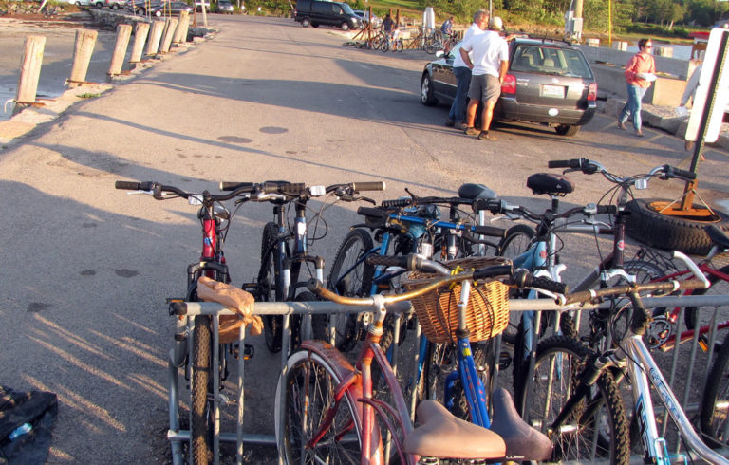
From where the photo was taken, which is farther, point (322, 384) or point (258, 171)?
point (258, 171)

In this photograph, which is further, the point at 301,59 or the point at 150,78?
the point at 301,59

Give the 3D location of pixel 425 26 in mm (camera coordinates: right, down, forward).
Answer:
(3521, -11872, 34688)

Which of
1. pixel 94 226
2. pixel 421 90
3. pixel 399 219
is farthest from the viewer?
pixel 421 90

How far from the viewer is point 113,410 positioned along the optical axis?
3611 millimetres

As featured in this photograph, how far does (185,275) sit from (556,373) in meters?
3.51

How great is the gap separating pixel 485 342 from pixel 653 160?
9.23 metres

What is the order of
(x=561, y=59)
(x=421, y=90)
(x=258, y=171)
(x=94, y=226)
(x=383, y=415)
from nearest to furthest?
(x=383, y=415) → (x=94, y=226) → (x=258, y=171) → (x=561, y=59) → (x=421, y=90)

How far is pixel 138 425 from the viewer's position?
3490mm

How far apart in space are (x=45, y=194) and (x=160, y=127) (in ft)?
13.3

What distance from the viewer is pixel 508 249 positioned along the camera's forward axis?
492 centimetres

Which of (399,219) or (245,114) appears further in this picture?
(245,114)

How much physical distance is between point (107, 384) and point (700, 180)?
923 centimetres

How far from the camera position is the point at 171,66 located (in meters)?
19.1

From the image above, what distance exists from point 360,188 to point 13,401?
91.9 inches

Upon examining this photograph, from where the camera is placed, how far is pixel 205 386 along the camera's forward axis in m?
2.97

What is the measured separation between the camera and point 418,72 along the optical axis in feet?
76.3

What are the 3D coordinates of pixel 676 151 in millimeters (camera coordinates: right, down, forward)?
(6070, -1580, 11742)

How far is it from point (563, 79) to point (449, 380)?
9801mm

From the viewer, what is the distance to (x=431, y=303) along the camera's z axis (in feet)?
8.29

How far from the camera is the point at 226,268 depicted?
3.76 m

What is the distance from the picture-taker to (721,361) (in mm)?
3381

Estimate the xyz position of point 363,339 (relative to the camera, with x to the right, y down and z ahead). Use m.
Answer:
(-0.01, 0.75, 4.22)
